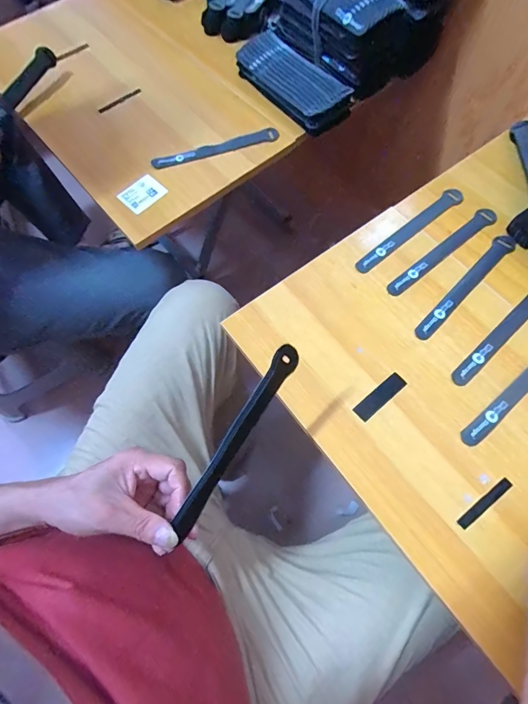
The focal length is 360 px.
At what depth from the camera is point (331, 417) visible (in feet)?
1.307

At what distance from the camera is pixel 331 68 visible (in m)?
0.592

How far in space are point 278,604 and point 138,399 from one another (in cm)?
29.0

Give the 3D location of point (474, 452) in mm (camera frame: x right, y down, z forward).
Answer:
(225, 107, 384)

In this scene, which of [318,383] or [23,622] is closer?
[23,622]

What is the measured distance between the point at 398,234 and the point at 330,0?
381mm

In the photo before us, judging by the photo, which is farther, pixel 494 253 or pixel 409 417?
pixel 494 253

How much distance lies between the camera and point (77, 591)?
276 millimetres

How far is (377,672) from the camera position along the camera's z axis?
1.190ft

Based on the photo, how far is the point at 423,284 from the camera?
0.459m

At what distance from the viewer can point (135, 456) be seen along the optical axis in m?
0.325

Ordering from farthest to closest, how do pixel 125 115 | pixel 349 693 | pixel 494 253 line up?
pixel 125 115
pixel 494 253
pixel 349 693

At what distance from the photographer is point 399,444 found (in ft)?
1.276

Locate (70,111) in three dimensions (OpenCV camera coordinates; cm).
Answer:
(-34.0, -42.4, 62.4)

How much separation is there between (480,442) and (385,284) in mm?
215

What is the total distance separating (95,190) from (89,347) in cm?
36.1

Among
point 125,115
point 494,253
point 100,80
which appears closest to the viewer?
point 494,253

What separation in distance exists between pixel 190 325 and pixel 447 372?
32.6 centimetres

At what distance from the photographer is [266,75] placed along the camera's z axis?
1.940 feet

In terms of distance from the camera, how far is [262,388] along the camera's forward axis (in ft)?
1.033

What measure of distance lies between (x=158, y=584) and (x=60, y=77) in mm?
790

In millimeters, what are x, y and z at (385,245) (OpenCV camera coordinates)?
(163, -144, 483)

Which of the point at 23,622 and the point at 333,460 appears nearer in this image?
the point at 23,622
